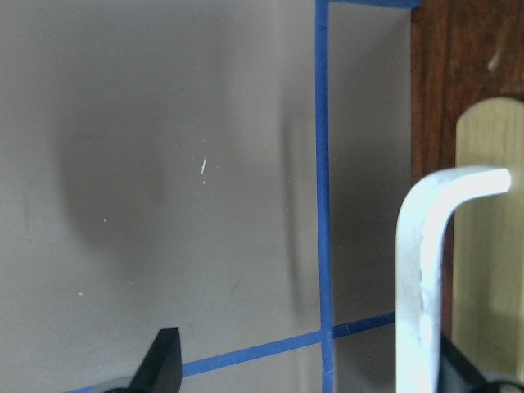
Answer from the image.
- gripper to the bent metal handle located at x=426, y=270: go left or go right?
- Right.
